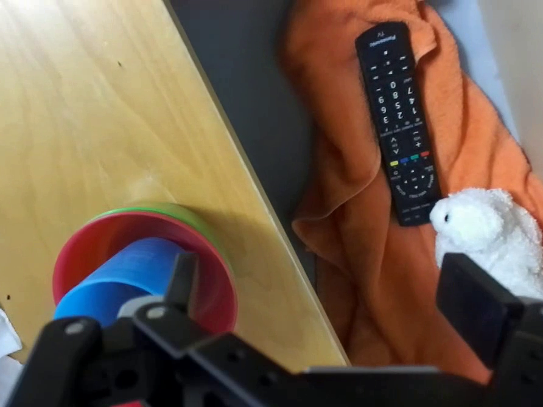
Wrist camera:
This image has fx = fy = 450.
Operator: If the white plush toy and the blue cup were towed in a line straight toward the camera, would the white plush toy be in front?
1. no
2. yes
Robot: 1
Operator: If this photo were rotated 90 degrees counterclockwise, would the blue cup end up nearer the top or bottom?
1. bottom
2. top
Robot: 1
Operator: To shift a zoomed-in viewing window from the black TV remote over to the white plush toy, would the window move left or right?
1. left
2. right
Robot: 2
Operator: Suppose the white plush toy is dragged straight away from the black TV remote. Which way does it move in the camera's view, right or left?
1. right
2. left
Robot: 1
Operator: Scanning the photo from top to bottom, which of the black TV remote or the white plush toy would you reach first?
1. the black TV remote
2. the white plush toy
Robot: 1
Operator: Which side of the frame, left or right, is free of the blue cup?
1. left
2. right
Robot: 2
